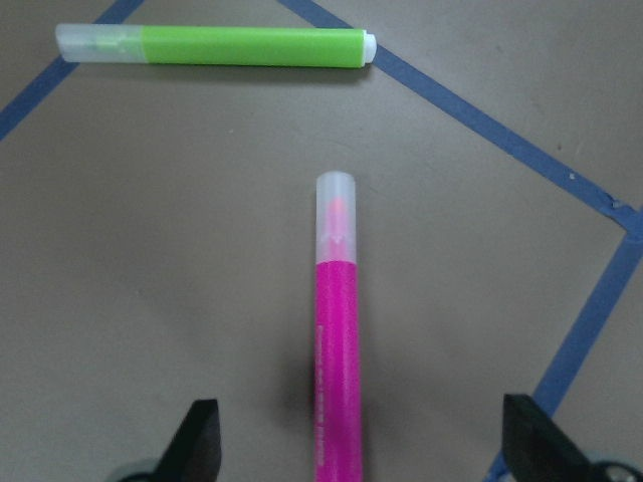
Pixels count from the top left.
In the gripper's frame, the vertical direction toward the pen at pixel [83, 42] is up.
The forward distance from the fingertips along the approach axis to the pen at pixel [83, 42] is 0.05 meters.
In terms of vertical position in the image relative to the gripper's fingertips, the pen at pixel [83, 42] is further up.
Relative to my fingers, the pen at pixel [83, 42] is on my left.
